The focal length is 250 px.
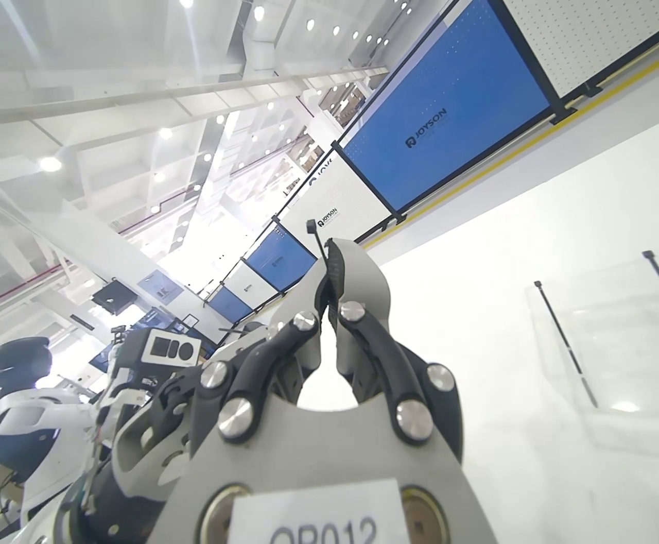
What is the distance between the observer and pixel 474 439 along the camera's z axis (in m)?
0.208

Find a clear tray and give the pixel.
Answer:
[618, 309]

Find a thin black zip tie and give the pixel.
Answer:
(316, 234)

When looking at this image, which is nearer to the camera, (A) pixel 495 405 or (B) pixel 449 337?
(A) pixel 495 405

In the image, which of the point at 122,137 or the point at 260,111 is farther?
the point at 260,111

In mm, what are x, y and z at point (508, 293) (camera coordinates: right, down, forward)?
(217, 40, 289)

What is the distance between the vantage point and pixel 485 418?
213mm

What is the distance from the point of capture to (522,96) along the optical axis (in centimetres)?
170.8

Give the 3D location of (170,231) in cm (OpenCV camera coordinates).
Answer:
(-516.2, -92.1, 719.2)

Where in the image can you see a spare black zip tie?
[563, 337]

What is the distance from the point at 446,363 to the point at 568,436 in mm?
118

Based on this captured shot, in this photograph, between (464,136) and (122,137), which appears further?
(122,137)

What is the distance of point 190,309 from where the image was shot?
17.220ft

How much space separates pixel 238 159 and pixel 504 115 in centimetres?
753.0

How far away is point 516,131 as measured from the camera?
6.101 ft

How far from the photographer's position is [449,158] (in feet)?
6.951

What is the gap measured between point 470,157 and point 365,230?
1.265 meters

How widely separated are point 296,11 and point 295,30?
43.3 centimetres

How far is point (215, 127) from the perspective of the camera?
270.13 inches

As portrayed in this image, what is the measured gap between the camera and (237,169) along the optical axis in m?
7.498
